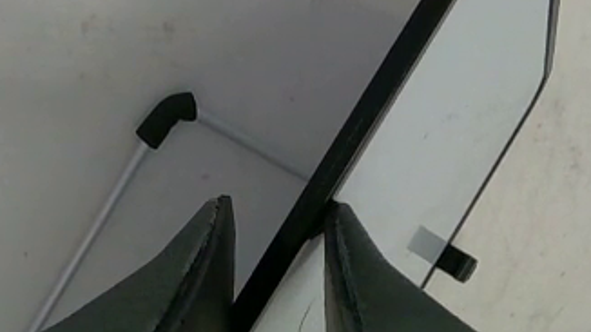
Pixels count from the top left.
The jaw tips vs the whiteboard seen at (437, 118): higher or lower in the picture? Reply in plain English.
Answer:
The jaw tips are lower in the picture.
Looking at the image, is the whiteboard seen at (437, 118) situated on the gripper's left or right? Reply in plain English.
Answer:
Should be right.
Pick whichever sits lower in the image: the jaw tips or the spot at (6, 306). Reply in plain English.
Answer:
The spot at (6, 306) is lower in the image.
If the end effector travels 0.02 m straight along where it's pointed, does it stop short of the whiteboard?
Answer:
Yes
